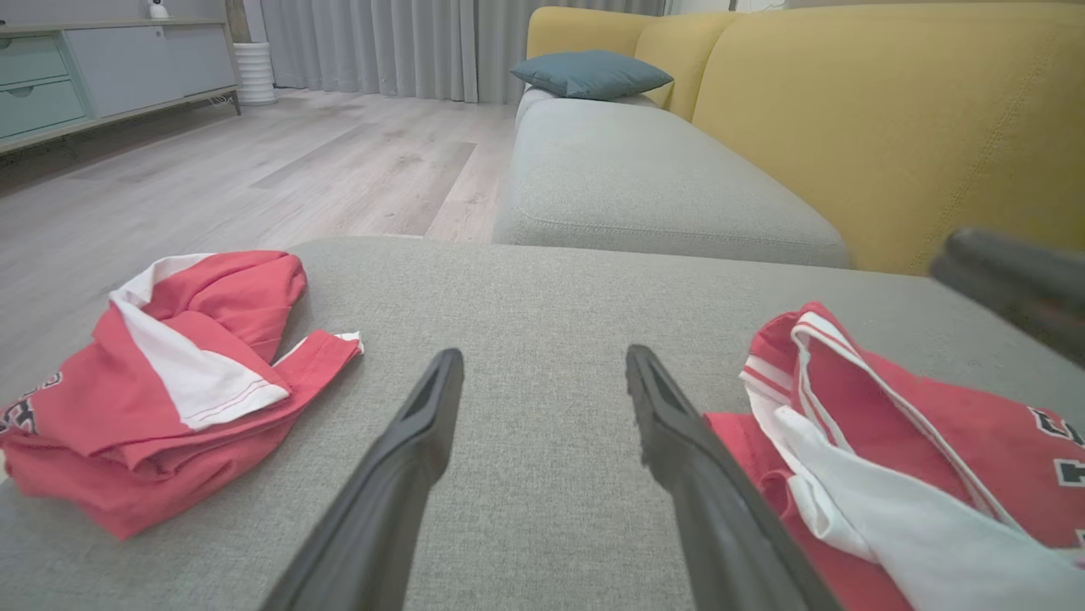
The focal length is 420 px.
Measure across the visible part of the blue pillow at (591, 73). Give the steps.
True size ≈ 64.7 cm
Edge pixels: (513, 68), (672, 80)
Apparent size = √((672 - 513)² + (80 - 68)²) = 159 px
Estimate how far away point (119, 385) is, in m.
0.200
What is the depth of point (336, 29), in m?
3.127
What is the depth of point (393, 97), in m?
3.349
